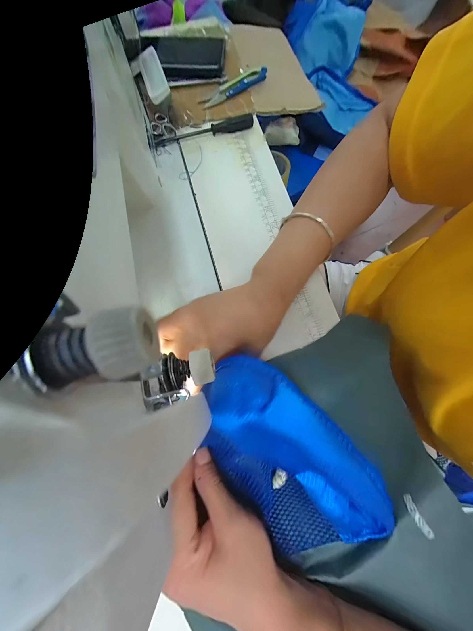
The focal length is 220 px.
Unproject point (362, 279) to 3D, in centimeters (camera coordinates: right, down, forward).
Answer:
(22.6, -6.5, 40.4)

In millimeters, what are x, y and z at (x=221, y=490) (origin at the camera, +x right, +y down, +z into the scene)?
(-11, 135, 174)

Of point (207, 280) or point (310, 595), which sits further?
point (207, 280)

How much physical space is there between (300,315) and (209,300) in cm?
11.7

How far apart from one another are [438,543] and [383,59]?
100.3cm

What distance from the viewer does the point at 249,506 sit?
0.181m

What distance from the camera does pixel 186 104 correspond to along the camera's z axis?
1.086ft

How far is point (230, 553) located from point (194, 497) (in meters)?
0.040

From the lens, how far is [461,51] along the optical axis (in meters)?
0.152

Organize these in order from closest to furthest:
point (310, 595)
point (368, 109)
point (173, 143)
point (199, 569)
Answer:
1. point (199, 569)
2. point (310, 595)
3. point (173, 143)
4. point (368, 109)

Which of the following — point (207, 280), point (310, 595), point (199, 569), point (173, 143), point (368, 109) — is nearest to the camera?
point (199, 569)

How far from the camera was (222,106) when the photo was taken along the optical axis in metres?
0.334

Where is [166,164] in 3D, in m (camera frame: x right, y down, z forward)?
(-0.098, -0.214, 0.318)

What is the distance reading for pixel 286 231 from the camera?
0.227 m

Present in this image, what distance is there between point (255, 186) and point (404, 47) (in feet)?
2.416

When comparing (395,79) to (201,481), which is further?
(395,79)

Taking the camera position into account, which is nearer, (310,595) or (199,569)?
(199,569)

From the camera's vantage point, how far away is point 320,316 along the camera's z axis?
261 mm

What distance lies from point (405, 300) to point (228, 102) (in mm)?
366

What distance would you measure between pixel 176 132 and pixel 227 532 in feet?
1.496

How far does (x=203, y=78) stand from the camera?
13.21 inches

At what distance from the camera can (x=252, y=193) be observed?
11.95 inches

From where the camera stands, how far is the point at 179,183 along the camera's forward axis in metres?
0.310
